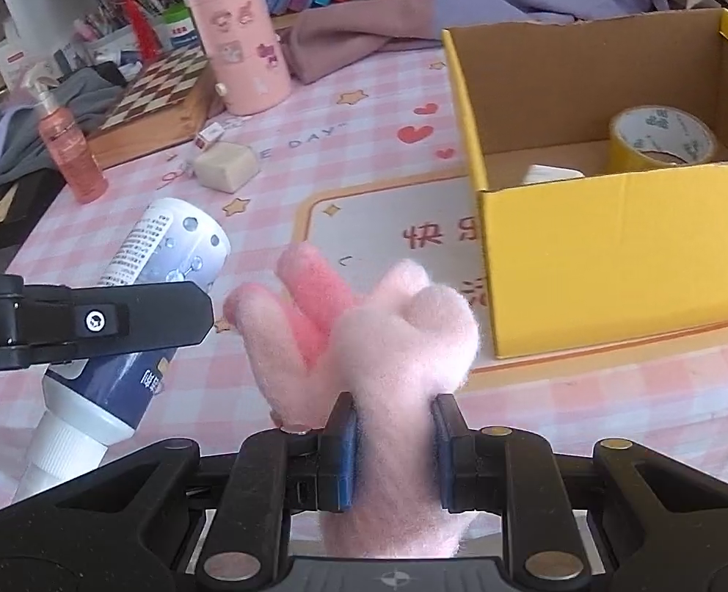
Input: The surface at <651, 308> and the surface at <682, 43>: which is further from the camera?
Output: the surface at <682, 43>
Input: How much farther than the surface at <309, 405> is the surface at <434, 174> from the camera?
Output: approximately 31.1cm
Input: Give the 3D distance separating the surface at <682, 43> and the surface at <651, 308>.
Output: approximately 24.4cm
Input: nearer the camera? the surface at <452, 482> or the surface at <536, 253>
Output: the surface at <452, 482>
Input: Give an estimate of the distance between the surface at <309, 405> and the surface at <452, 482>.
Output: approximately 5.2cm
Input: How much is the distance from the surface at <434, 174> to the surface at <536, 253>?
Output: approximately 22.0cm
Input: camera to the surface at <658, 230> distance pls
Output: approximately 23.0cm
